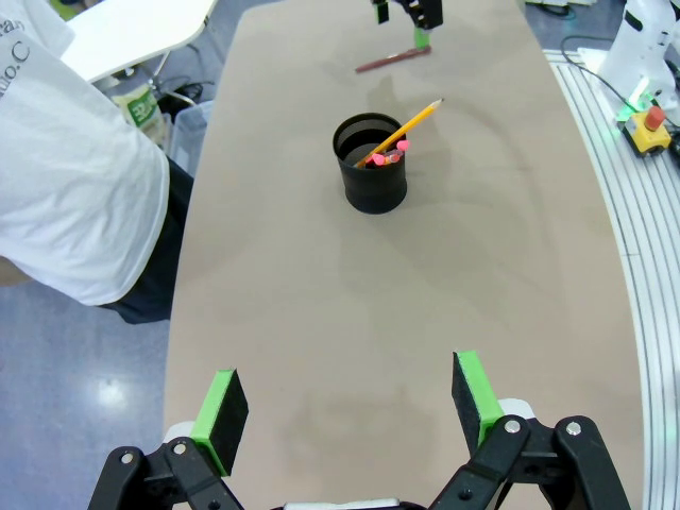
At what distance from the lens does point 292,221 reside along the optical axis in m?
0.509

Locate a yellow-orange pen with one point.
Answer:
(409, 126)

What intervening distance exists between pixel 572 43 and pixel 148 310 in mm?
2468

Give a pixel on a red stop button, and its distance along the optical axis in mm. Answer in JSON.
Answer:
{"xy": [650, 116], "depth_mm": 527}

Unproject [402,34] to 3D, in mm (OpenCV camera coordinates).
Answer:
(110, -421, 618)

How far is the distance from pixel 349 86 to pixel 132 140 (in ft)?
1.301

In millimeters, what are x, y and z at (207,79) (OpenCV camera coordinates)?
(-813, -1111, 2048)

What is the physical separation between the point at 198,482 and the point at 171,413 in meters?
0.426

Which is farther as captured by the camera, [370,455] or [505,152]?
[505,152]

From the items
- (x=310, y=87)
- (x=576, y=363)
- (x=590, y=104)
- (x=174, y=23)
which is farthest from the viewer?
(x=174, y=23)

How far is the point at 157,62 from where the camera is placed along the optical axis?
2.164 metres

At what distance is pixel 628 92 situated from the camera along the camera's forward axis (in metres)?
0.610

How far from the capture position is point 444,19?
2.038 ft

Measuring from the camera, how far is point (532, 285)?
426 millimetres

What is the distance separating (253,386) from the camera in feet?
1.440

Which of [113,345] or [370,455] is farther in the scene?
[113,345]

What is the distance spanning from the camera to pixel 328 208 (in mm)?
507

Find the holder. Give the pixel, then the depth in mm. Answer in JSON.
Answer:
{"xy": [372, 164], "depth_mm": 414}

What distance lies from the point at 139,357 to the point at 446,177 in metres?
1.553

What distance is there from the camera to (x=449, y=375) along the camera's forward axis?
406 millimetres
